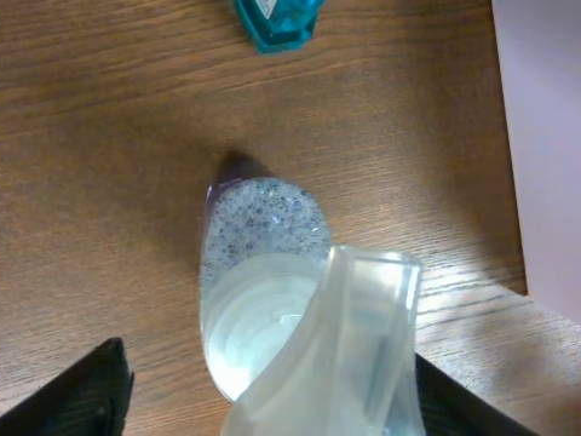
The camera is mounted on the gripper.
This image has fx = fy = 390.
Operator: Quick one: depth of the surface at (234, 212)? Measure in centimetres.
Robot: Depth: 12.2 centimetres.
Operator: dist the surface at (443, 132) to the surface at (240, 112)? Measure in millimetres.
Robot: I get 117 millimetres.
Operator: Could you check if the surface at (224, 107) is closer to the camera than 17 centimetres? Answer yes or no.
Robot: No.
